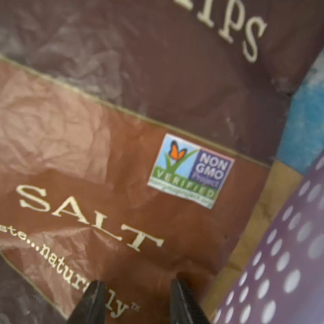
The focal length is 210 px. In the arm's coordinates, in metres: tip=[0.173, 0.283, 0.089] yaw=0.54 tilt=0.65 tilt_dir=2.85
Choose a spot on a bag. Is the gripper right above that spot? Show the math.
Bag: pixel (137, 281)
Spot straight below the gripper: (138, 291)
Gap right in the picture ≈ 0.001 m
Gap up in the picture ≈ 0.005 m
Picture right, in the arm's axes = (cos(yaw), sin(yaw)) = (cos(0.54), sin(0.54)) = (0.858, 0.514)
Picture up, in the arm's axes = (-sin(yaw), cos(yaw)) = (-0.514, 0.858)
Move = gap right · picture right + gap up · picture up = 0.001 · (0.858, 0.514) + 0.005 · (-0.514, 0.858) = (-0.002, 0.005) m
New position = tip + move = (0.173, 0.283) + (-0.002, 0.005) = (0.171, 0.288) m
Length of the move = √((-0.002)² + 0.005²) = 0.005 m
Lined up (within 0.02 m)? 0.005 < 0.02, so yes
